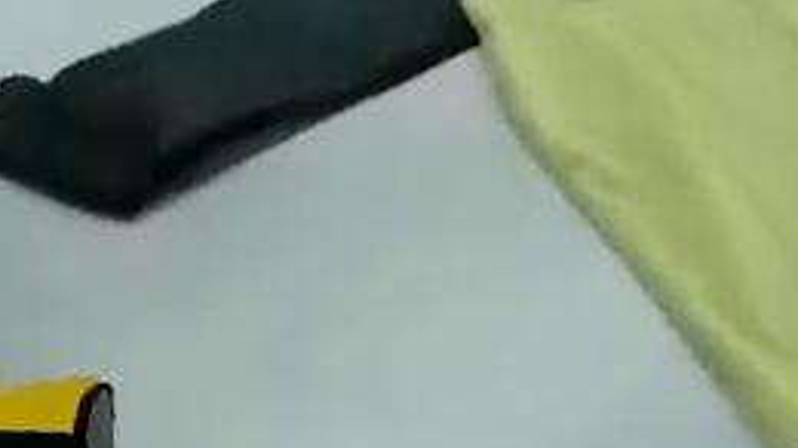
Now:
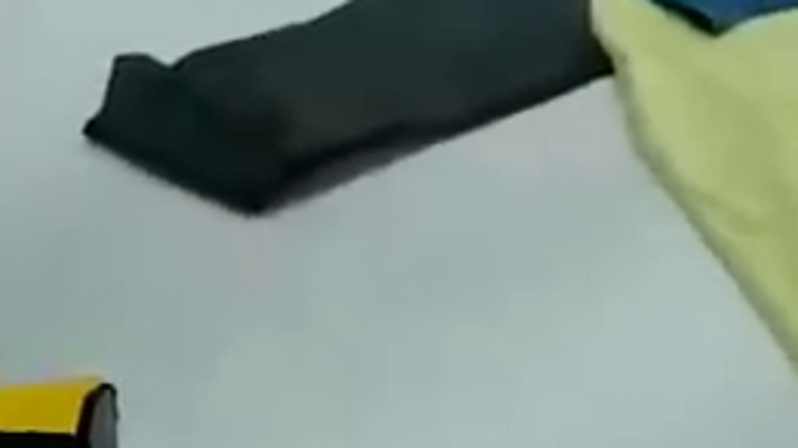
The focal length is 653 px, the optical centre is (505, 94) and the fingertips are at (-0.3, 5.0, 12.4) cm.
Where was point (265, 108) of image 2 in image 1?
[136, 114]
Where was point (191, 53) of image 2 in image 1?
[67, 68]
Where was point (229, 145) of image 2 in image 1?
[103, 154]
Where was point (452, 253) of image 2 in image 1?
[318, 238]
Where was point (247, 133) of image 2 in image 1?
[119, 140]
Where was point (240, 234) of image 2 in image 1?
[116, 240]
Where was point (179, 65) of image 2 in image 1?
[55, 81]
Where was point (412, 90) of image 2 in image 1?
[278, 79]
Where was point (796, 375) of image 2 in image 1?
[680, 342]
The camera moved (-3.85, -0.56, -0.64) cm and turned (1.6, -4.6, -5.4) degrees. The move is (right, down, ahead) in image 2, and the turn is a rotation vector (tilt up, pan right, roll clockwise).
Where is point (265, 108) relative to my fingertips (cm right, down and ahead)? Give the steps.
Match in image 1: (136, 114)
Lens distortion: too large to triangulate
Estimated depth ~ 29.0 cm
Right of the camera ~ -11.2 cm
Down from the camera ~ 0.7 cm
From the fingertips = (right, down, depth) - fingertips = (-11.2, 0.7, 29.0) - (-0.3, 5.0, 12.4) = (-10.9, -4.3, 16.6) cm
Between the fingers? no
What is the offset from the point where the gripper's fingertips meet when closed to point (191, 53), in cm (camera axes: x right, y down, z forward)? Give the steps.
Match in image 1: (67, 68)
Lens distortion: too large to triangulate
Estimated depth ~ 31.3 cm
Right of the camera ~ -16.4 cm
Down from the camera ~ -2.1 cm
From the fingertips = (right, down, depth) - fingertips = (-16.4, -2.1, 31.3) - (-0.3, 5.0, 12.4) = (-16.1, -7.1, 18.9) cm
Between the fingers? no
